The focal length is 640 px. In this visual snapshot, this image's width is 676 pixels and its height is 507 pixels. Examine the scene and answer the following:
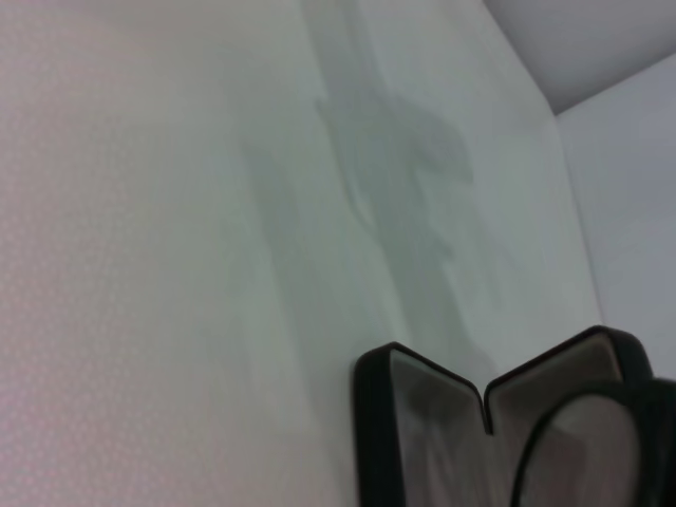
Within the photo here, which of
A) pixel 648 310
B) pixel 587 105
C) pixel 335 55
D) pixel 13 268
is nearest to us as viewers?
pixel 13 268

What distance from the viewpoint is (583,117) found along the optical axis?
0.607 m

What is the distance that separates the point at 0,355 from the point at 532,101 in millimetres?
543

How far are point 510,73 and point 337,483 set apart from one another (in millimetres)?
456

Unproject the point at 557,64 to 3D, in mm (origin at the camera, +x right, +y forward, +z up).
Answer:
(202, 614, 182)

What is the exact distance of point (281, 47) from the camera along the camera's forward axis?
0.839 ft

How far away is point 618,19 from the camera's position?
57.7cm

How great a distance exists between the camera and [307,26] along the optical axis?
27.8cm

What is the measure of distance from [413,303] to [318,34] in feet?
0.413

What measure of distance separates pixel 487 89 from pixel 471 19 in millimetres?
71

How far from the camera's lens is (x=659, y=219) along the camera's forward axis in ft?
1.672

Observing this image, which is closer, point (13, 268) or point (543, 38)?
point (13, 268)

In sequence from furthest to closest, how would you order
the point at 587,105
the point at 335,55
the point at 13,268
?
1. the point at 587,105
2. the point at 335,55
3. the point at 13,268

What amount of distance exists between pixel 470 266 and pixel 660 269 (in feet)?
0.762

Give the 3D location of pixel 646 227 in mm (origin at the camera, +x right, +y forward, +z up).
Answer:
(240, 513, 22)

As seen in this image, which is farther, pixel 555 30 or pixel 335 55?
pixel 555 30

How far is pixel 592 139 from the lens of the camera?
0.588 m

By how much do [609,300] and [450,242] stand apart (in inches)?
9.52

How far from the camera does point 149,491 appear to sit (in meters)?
0.145

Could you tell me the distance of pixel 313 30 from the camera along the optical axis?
0.282 m

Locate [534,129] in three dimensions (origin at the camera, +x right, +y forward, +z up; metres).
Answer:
(0.165, 0.559, 0.110)

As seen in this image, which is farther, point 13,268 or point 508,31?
point 508,31

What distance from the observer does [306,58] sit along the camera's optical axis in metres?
0.268
